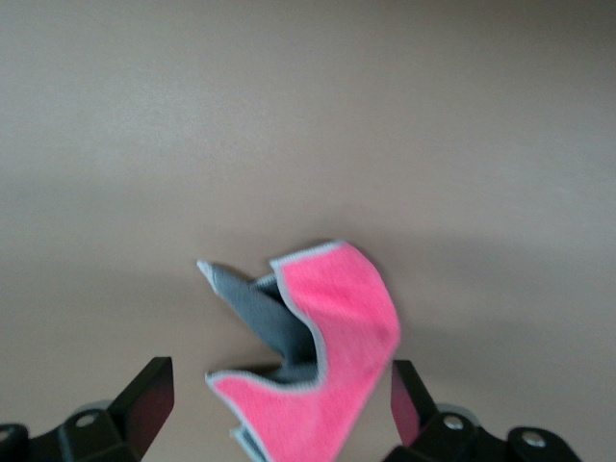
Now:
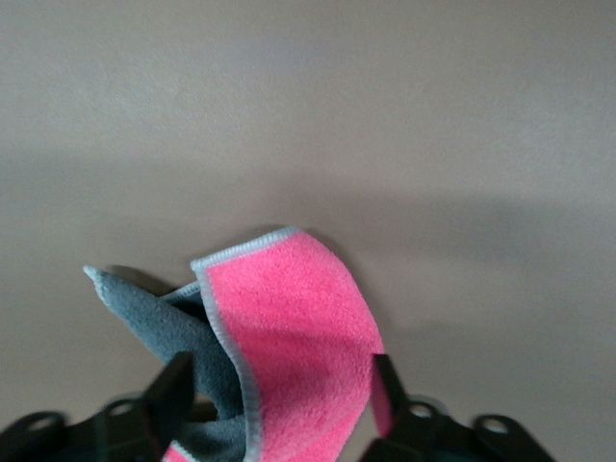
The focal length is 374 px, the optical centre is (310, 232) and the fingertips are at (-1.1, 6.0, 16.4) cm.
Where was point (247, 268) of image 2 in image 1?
[311, 266]
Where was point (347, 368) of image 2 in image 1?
[376, 335]
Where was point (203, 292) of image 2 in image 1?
[279, 282]
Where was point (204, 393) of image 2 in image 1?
[280, 348]
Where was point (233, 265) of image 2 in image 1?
[301, 264]
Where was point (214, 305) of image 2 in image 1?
[287, 291]
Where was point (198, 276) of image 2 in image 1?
[276, 271]
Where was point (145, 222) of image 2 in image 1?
[239, 233]
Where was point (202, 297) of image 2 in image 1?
[278, 285]
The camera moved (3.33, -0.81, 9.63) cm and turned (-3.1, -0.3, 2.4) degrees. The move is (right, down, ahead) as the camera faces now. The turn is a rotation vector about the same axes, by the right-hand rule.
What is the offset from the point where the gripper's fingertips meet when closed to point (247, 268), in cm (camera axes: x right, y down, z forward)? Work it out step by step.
Match in image 1: (311, 266)
Lens distortion: small
Without the rotation = (311, 266) rotated by (3.1, 0.3, -2.4) degrees = (314, 246)
Disparity in x = 314 − 247 = 67 px
Pixels from centre = 314 − 310 = 4 px
Depth = (focal length × move right − pixels from centre × move ahead) / disparity = (374 × 3.33 − 4 × 9.63) / 67 = (1245.42 − 38.52) / 67 = 1206.9 / 67 = 18.0 cm
Right of the camera = (x − centre x) × depth / focal length = (247 − 310) × 18.0 / 374 = -3.0 cm
Down from the camera = (y − centre y) × depth / focal length = (268 − 232) × 18.0 / 374 = 1.7 cm
From the fingertips = (right, down, depth) − fingertips = (-3.0, 1.7, 18.0) − (-1.1, 6.0, 16.4) = (-1.9, -4.3, 1.6) cm
Would closing now pinch that exact spot? no
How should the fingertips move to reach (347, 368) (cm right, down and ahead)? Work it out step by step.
Match in image 1: (376, 335)
Lens distortion: small
Without the rotation = (376, 335) rotated by (3.1, 0.3, -2.4) degrees = (381, 311)
Disparity in y = 311 − 368 = -57 px
Pixels from centre = 311 − 232 = 79 px
Depth = (focal length × move down − pixels from centre × move ahead) / disparity = (374 × (-0.81) − 79 × 9.63) / (-57) = (-302.94 − 760.77) / (-57) = -1063.71 / (-57) = 18.7 cm
Right of the camera = (x − centre x) × depth / focal length = (347 − 310) × 18.7 / 374 = 1.8 cm
Down from the camera = (y − centre y) × depth / focal length = (368 − 232) × 18.7 / 374 = 6.8 cm
From the fingertips = (right, down, depth) − fingertips = (1.8, 6.8, 18.7) − (-1.1, 6.0, 16.4) = (2.9, 0.8, 2.3) cm
Would closing now pinch that exact spot? no
